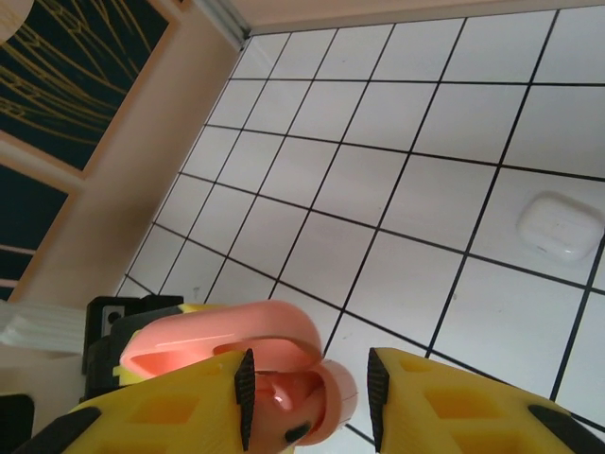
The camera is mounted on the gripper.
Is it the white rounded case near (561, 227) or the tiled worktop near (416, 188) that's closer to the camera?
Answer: The white rounded case, by the look of it.
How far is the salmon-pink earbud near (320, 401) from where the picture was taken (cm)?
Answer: Roughly 9.9 cm from the viewpoint.
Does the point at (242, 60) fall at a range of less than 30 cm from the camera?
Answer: no
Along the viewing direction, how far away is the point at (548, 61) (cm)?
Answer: I'd say 39.5 cm.
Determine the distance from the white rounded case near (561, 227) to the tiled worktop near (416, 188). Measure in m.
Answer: My estimate is 0.147 m.
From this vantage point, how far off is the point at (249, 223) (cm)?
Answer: The camera is 53.3 cm from the point at (249, 223).
